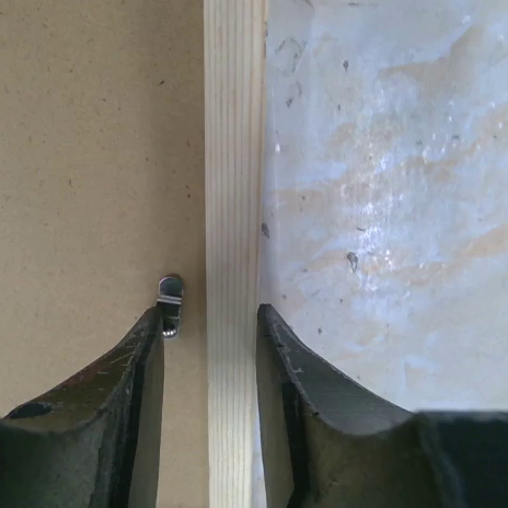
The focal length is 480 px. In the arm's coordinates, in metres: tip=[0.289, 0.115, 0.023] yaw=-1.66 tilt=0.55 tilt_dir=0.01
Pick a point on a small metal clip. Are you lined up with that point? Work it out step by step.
Small metal clip: pixel (172, 284)
Spot straight below the gripper: (214, 306)
Offset right in the picture ≈ -0.014 m
Offset up in the picture ≈ 0.007 m
Picture right, in the arm's axes = (cos(yaw), sin(yaw)) = (cos(-1.66), sin(-1.66)) = (-0.089, -0.996)
Picture up, in the arm's axes = (-sin(yaw), cos(yaw)) = (0.996, -0.089)
Move = offset right · picture right + offset up · picture up = -0.014 · (-0.089, -0.996) + 0.007 · (0.996, -0.089) = (0.008, 0.013) m
Target = tip + move = (0.289, 0.115) + (0.008, 0.013) = (0.297, 0.128) m
Distance to move = √(0.008² + 0.013²) = 0.015 m
Lined up (within 0.02 m)? 0.015 < 0.02, so yes
